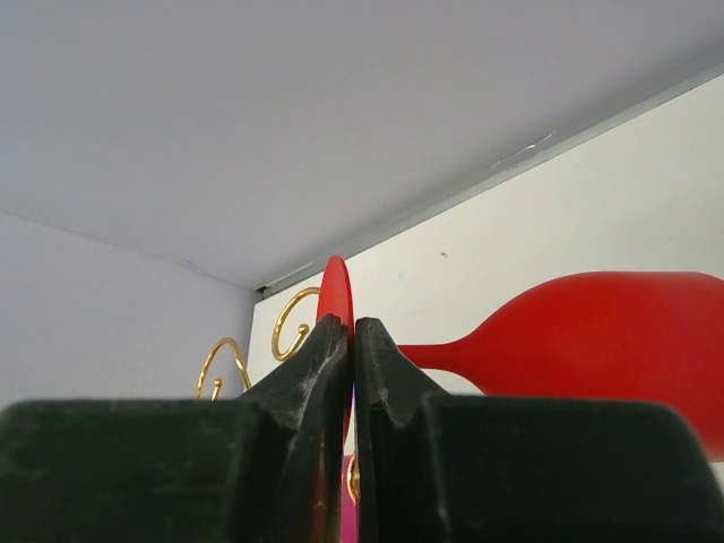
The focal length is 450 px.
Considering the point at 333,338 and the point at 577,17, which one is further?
the point at 577,17

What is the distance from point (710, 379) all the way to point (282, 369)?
6.42 inches

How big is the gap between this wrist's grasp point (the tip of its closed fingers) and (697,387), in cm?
13.1

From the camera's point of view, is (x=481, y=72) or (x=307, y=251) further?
(x=307, y=251)

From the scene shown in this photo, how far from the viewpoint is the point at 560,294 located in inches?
7.08

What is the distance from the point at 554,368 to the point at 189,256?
0.847 meters

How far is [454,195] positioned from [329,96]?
0.255m

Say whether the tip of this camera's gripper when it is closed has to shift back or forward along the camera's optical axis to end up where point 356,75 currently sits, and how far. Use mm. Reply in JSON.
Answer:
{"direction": "forward", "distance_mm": 352}

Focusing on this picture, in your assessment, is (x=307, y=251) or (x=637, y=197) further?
(x=307, y=251)

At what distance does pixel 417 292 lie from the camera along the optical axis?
2.168 feet

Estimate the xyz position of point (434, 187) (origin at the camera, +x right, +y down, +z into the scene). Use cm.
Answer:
(11.9, -12.7, 69.4)

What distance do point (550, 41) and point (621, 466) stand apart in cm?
53.2

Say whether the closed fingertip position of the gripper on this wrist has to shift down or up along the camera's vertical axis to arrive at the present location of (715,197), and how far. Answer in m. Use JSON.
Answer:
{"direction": "up", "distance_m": 0.086}

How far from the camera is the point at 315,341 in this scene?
0.370 feet

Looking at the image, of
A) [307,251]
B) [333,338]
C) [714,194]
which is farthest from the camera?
[307,251]

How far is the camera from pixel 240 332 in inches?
39.54

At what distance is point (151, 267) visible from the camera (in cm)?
89.9

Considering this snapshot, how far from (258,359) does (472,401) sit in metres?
0.940

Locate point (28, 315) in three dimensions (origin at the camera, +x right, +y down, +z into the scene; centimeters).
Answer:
(-54.6, 7.7, 72.6)

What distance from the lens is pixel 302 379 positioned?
3.46 inches

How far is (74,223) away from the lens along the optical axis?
78.4cm

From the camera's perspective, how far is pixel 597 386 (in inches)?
6.35

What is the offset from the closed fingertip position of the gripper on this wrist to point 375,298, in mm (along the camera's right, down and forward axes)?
(29, 30, 577)

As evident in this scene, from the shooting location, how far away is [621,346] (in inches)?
6.45

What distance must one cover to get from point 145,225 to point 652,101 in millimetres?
786

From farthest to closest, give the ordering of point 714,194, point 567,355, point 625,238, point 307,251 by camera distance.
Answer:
point 307,251 → point 625,238 → point 714,194 → point 567,355

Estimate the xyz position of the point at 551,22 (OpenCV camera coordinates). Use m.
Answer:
(0.194, -0.248, 0.442)
